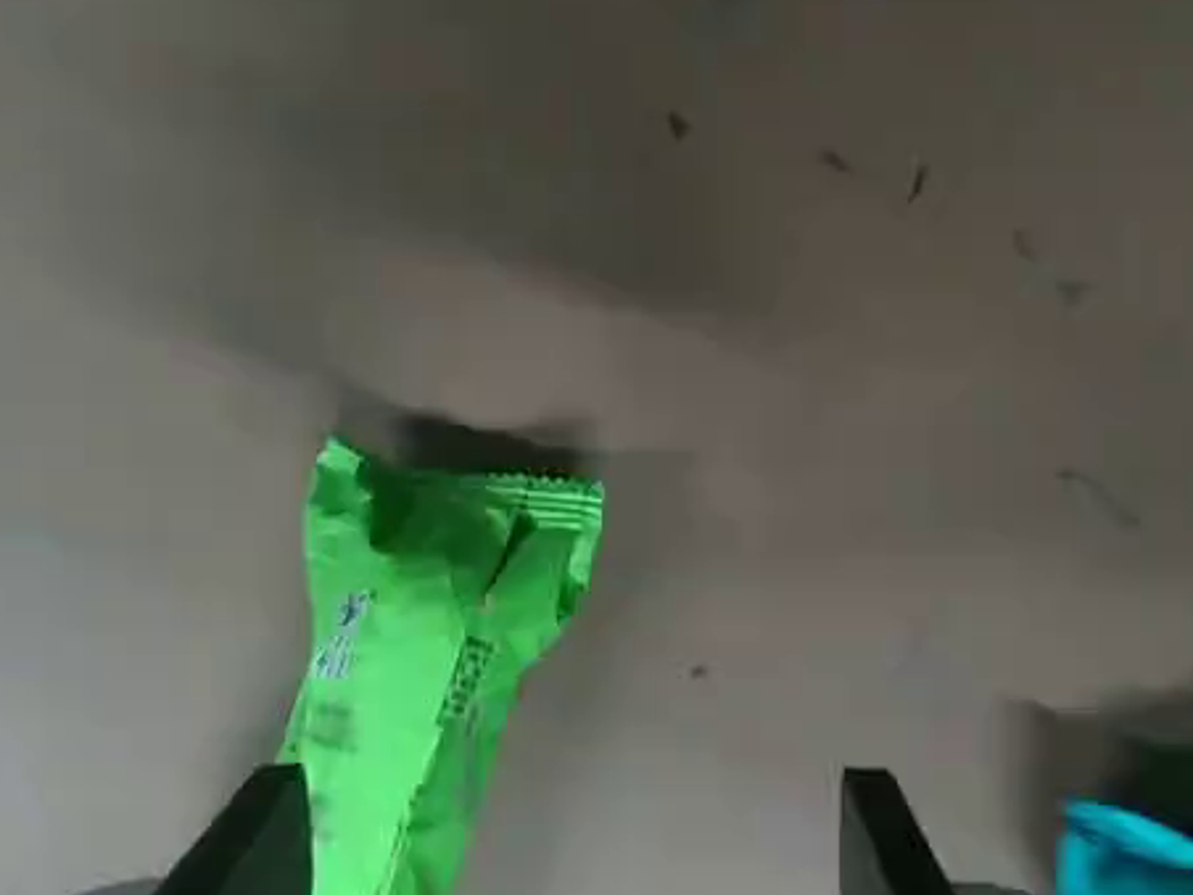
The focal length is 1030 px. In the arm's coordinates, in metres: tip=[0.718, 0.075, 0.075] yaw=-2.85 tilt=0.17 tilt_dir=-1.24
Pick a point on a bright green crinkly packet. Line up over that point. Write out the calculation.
Bright green crinkly packet: pixel (423, 769)
Spot straight below the gripper: (601, 697)
Error right in the image ≈ -0.029 m
Error up in the image ≈ -0.004 m
Image right, in the arm's axes = (cos(yaw), sin(yaw)) = (cos(-2.85), sin(-2.85)) = (-0.958, -0.287)
Image up, in the arm's axes = (-sin(yaw), cos(yaw)) = (0.287, -0.958)
Move = error right × image right + error up × image up = -0.029 × (-0.958, -0.287) + (-0.004) × (0.287, -0.958) = (0.027, 0.012) m
New position = tip + move = (0.718, 0.075) + (0.027, 0.012) = (0.745, 0.087) m
Length of the move = √(0.027² + 0.012²) = 0.030 m
Lined up before moving (within 0.02 m)? 0.030 ≥ 0.02, so no
